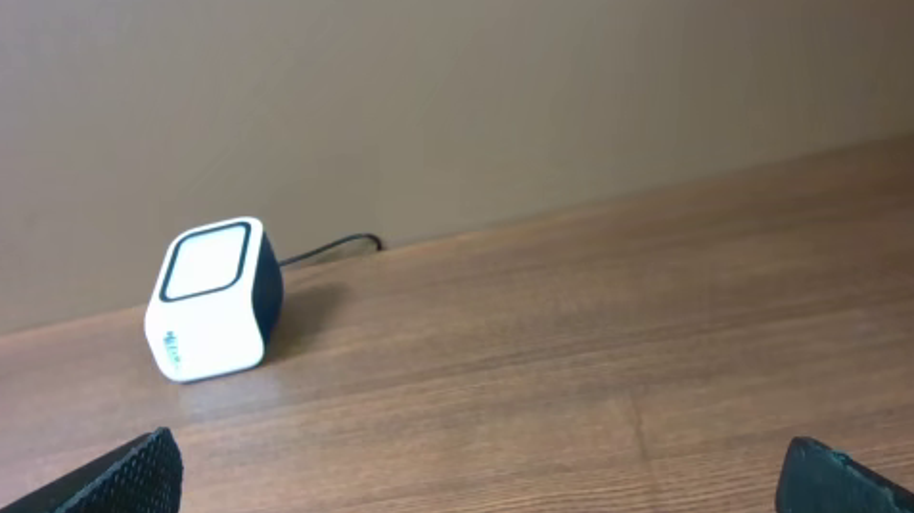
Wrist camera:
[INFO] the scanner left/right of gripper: Left
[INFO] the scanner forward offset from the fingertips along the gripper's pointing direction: 34.4 cm
